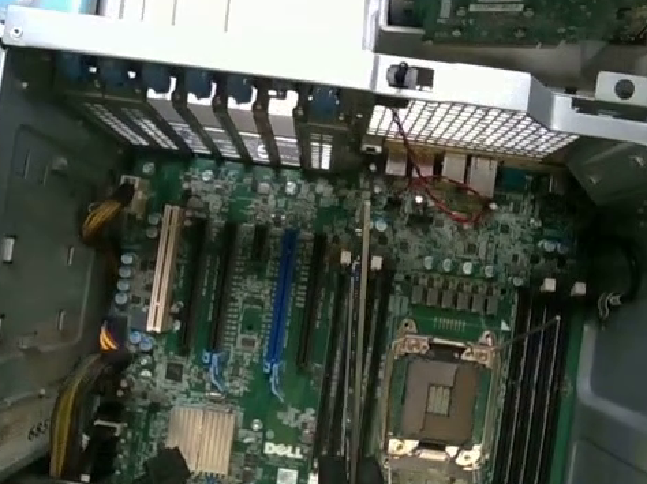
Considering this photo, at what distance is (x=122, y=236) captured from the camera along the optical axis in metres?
0.371

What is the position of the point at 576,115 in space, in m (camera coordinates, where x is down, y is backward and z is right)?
(-0.056, -0.244, 0.112)

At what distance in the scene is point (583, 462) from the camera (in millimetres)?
344

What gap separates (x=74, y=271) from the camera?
31.9 centimetres

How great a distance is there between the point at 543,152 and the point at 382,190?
10.4cm

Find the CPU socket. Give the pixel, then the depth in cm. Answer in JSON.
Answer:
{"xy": [433, 404], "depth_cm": 36.4}

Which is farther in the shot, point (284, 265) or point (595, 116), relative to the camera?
point (284, 265)

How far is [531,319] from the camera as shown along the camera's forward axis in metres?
0.369

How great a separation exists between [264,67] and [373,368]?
0.220 meters

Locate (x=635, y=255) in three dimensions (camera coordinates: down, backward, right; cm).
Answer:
(0.8, -32.4, 18.6)

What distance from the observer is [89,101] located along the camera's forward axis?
10.93 inches

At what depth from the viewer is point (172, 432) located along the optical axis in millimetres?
352

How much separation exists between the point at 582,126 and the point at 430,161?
0.420 ft

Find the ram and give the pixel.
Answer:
(361, 349)

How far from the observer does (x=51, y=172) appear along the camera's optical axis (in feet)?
0.915

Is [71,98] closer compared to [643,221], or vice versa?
[71,98]

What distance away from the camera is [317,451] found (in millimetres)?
358

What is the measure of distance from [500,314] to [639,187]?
0.418ft

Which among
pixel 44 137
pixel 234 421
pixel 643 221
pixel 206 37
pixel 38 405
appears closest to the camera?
pixel 206 37
